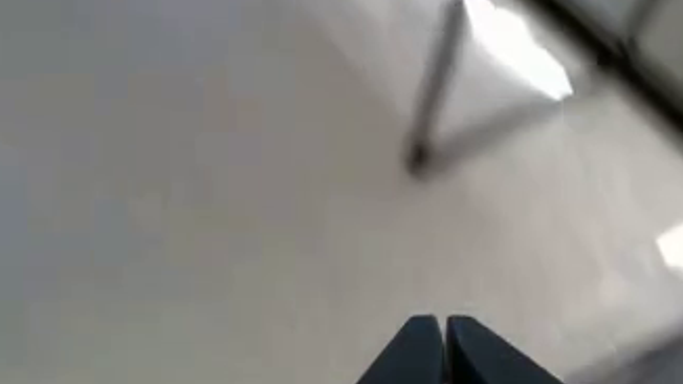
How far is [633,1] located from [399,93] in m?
0.231

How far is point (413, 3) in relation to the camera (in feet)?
1.703

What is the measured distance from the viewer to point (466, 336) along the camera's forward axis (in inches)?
3.70

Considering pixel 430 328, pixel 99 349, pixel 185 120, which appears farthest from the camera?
pixel 185 120

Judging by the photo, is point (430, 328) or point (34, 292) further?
point (34, 292)

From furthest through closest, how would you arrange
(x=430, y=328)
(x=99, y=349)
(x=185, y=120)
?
(x=185, y=120) → (x=99, y=349) → (x=430, y=328)

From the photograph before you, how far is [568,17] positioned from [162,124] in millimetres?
318

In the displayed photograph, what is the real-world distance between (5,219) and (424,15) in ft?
1.018

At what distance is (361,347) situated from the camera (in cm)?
33.0

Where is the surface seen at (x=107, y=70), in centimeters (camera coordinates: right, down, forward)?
(-14.0, -7.2, 43.4)

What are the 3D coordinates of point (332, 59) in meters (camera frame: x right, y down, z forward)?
(-0.005, -0.086, 0.464)

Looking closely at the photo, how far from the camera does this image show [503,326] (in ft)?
1.142

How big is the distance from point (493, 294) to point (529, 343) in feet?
0.104

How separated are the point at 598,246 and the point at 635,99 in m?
0.148

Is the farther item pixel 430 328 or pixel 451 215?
pixel 451 215

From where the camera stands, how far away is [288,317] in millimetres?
335

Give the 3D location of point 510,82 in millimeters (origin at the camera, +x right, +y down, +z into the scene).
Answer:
(117, -75, 474)

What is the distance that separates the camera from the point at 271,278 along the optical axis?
13.73 inches

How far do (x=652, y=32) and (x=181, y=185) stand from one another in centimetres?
37.4

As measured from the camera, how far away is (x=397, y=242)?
1.222 feet

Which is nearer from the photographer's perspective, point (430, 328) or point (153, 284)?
point (430, 328)

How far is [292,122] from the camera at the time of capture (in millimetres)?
421

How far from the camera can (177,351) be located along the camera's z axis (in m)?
0.316
